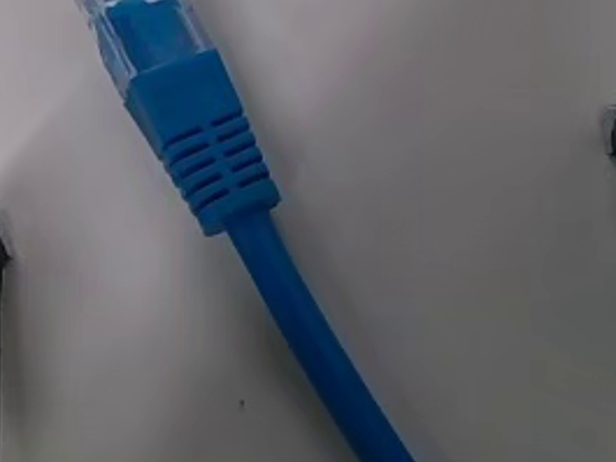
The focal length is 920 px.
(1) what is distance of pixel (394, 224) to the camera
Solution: 10.5 centimeters
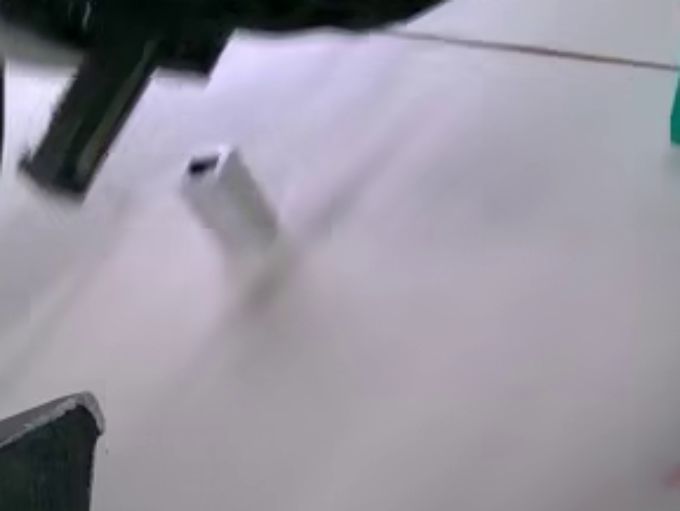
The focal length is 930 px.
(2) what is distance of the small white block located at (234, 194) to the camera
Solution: 30.0 centimeters
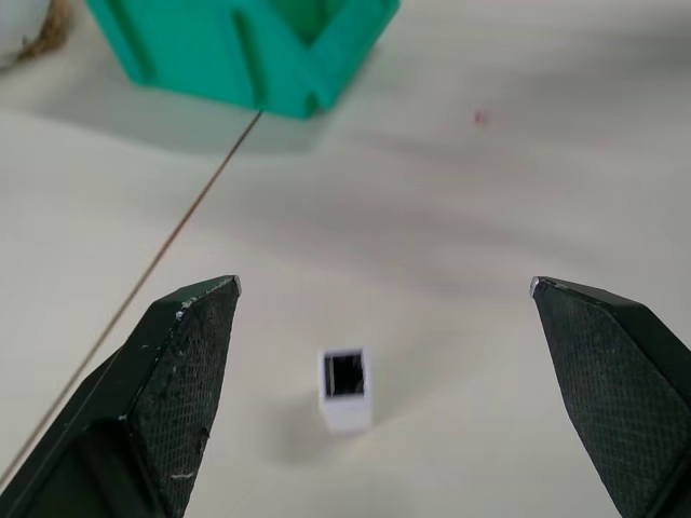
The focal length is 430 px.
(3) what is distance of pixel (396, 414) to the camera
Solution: 15.2 centimeters
